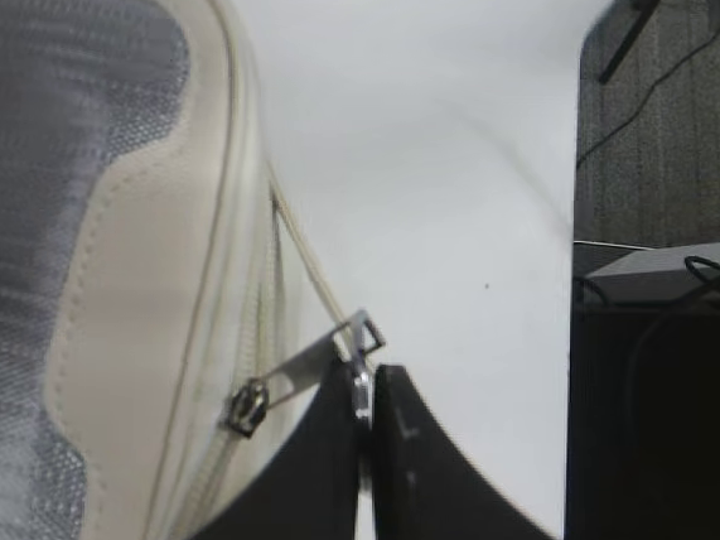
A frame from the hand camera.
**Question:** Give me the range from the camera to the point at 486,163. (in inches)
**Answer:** 11.3 inches

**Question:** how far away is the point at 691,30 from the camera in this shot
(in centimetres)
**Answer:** 141.5 centimetres

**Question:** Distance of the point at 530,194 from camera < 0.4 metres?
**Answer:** yes

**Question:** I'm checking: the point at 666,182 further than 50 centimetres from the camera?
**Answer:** yes

